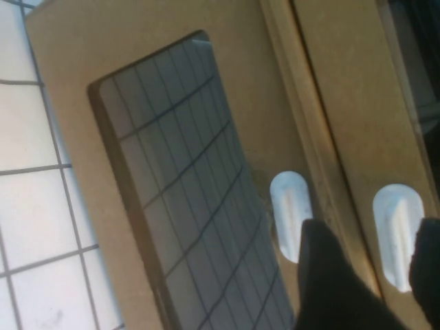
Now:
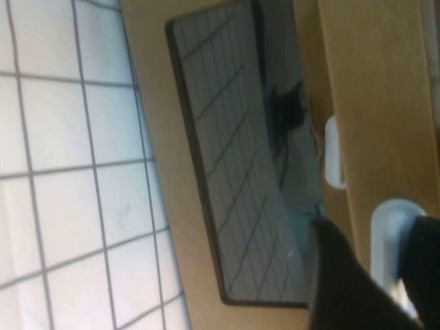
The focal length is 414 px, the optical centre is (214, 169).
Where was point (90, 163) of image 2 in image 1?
[2, 271]
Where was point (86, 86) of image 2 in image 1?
out of view
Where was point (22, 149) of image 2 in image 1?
out of view
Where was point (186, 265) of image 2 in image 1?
out of view
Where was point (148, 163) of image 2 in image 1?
[88, 252]
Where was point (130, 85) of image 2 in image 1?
[57, 167]
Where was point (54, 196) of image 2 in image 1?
out of view
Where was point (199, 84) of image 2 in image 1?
[130, 158]
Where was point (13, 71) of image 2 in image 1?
out of view
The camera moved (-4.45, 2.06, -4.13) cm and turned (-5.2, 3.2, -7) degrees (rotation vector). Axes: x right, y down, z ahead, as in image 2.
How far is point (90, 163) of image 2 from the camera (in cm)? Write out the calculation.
In image 1: (2, 271)
Lens distortion: small
Without the rotation = (2, 271) rotated by (5.2, -3.2, 7) degrees = (-33, 206)
Disparity in x = -33 − 90 = -123 px
Pixels from centre = -33 − 214 = -247 px
Depth = (focal length × move right − pixels from centre × move ahead) / disparity = (414 × (-4.45) − (-247) × (-4.13)) / (-123) = (-1842.3 − 1020.11) / (-123) = -2862.41 / (-123) = 23.3 cm
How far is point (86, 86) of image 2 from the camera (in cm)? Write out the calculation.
In image 1: out of view, so can't triangulate
Estimated depth ≈ 23.7 cm
